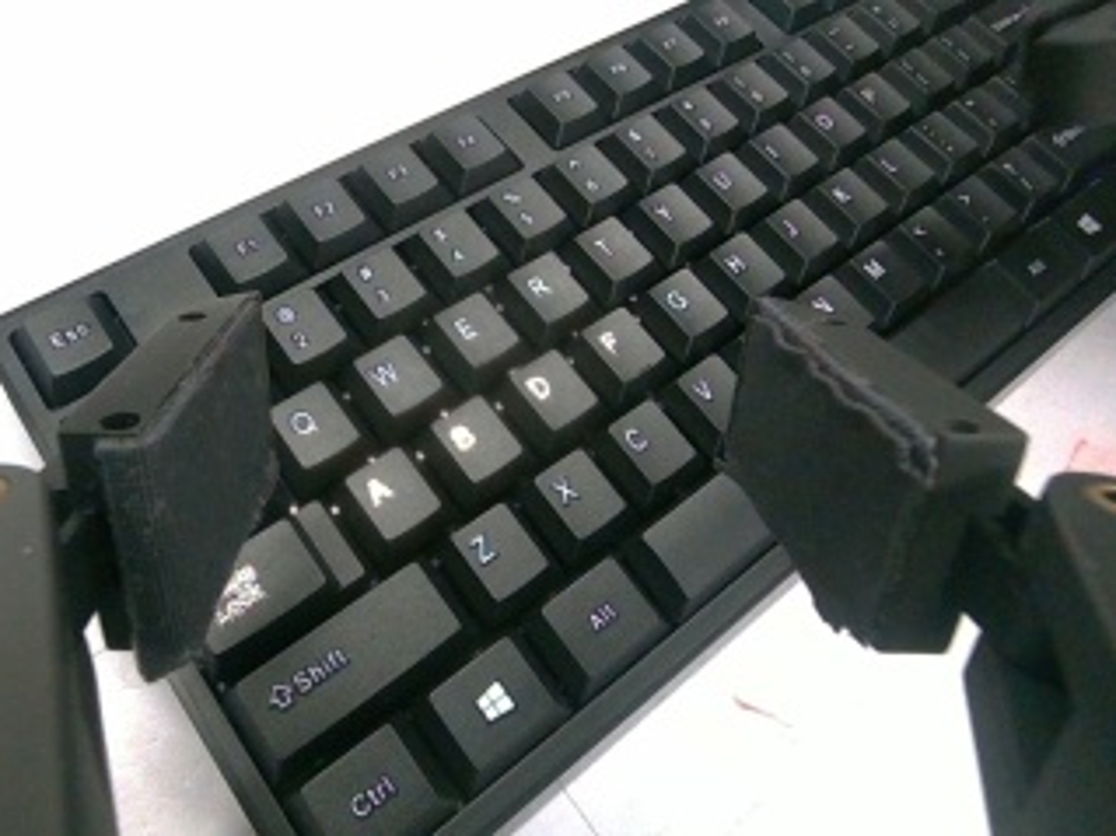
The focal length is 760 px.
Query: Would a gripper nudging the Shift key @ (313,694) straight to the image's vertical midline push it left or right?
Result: Right
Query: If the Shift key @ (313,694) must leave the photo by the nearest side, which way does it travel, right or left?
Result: Left
